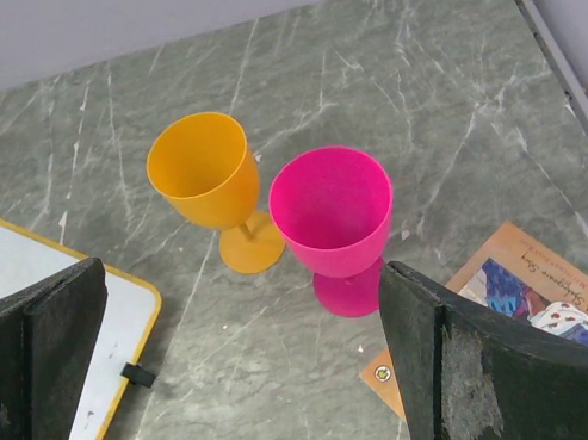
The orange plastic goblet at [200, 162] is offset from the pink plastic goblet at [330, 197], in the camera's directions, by 0.109 m to the left, 0.033 m up and 0.050 m forward.
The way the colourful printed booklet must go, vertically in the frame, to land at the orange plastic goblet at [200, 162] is up.
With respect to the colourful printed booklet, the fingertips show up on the left side of the frame.
